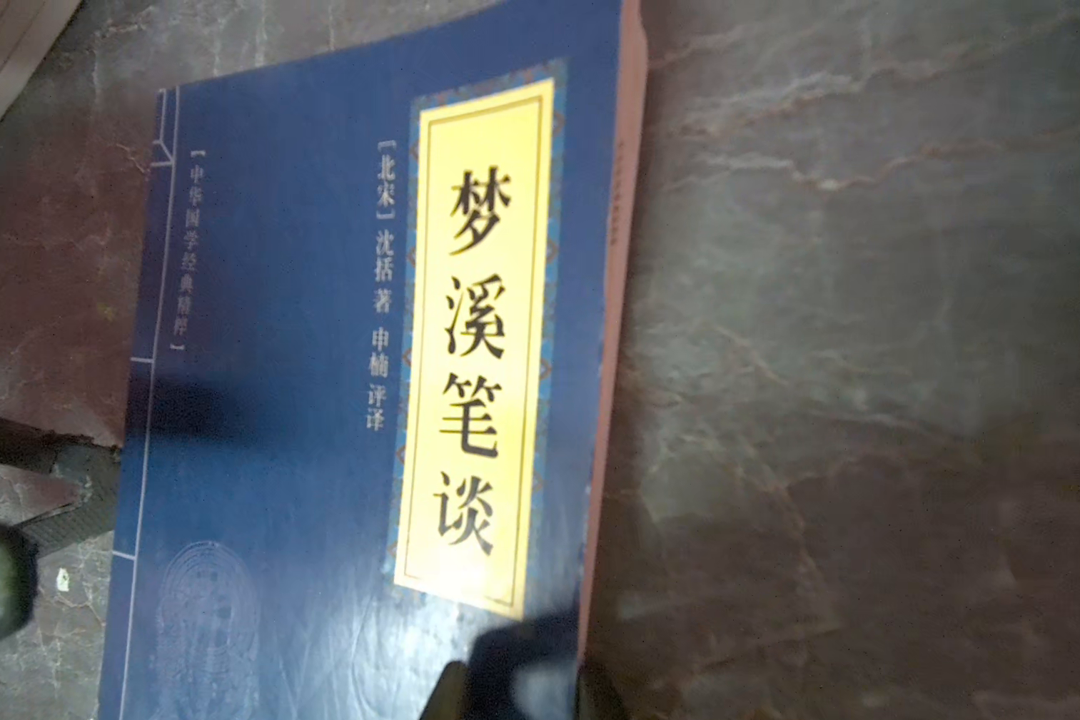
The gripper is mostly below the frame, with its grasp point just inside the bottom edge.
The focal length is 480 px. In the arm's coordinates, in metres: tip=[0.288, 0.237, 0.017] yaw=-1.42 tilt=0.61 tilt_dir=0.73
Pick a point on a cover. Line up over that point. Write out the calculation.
Cover: pixel (290, 444)
Going straight down, the gripper lands at: (525, 697)
Offset right in the image: about -0.056 m
Offset up in the image: about 0.046 m
Image right, in the arm's axes = (cos(yaw), sin(yaw)) = (cos(-1.42), sin(-1.42)) = (0.150, -0.989)
Image up, in the arm's axes = (-sin(yaw), cos(yaw)) = (0.989, 0.150)
Move = offset right * image right + offset up * image up = -0.056 * (0.150, -0.989) + 0.046 * (0.989, 0.150) = (0.037, 0.062) m
Goal = tip + move = (0.288, 0.237) + (0.037, 0.062) = (0.325, 0.299) m
Length of the move = sqrt(0.037^2 + 0.062^2) = 0.072 m
Lined up to begin with (within 0.02 m)? 0.072 >= 0.02, so no
